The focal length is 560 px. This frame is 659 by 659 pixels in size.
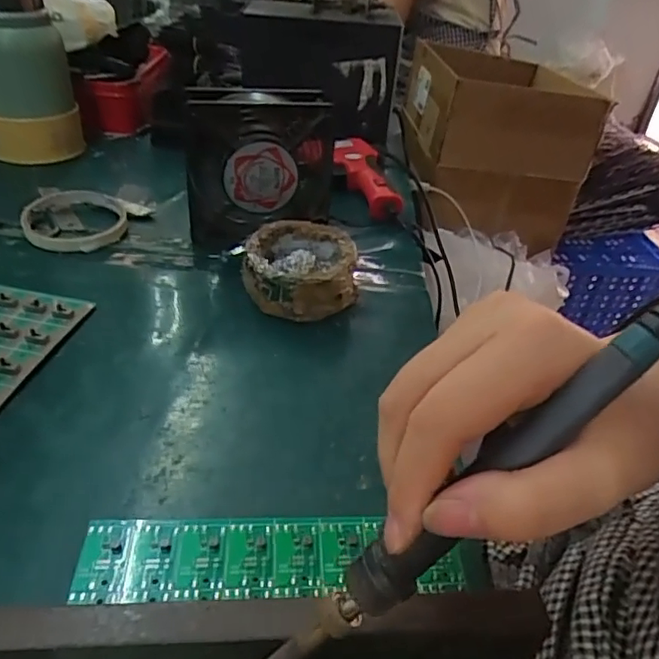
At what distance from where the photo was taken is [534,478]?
156 millimetres

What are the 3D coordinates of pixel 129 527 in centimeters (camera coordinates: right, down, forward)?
(-9.1, 9.0, 25.6)

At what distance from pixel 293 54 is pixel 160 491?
57.5 centimetres

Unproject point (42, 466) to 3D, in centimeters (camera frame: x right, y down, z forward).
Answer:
(-15.1, 7.2, 29.5)

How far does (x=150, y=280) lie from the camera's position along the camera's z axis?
1.427ft

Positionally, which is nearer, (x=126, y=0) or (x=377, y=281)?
(x=377, y=281)

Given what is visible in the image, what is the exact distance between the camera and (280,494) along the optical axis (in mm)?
293

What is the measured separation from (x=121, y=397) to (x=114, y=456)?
4.6 cm

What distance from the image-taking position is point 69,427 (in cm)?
31.8

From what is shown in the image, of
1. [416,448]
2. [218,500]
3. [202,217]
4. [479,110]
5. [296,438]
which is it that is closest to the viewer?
[416,448]

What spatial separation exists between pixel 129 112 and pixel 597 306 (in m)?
0.980

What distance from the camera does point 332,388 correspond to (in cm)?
36.0

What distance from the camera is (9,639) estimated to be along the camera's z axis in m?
0.191

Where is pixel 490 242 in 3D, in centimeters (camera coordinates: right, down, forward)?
(25.1, -13.6, 88.1)

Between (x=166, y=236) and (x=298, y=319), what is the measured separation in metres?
0.165

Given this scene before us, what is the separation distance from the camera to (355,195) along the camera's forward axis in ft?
1.901

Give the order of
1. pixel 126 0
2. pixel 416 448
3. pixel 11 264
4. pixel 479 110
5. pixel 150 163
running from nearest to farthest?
pixel 416 448
pixel 11 264
pixel 150 163
pixel 479 110
pixel 126 0

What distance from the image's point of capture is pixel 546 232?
101.9 cm

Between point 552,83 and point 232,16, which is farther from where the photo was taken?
point 552,83

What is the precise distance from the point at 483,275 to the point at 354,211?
1.161 feet

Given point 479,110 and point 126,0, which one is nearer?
point 479,110

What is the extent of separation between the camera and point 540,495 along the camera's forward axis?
0.154 m
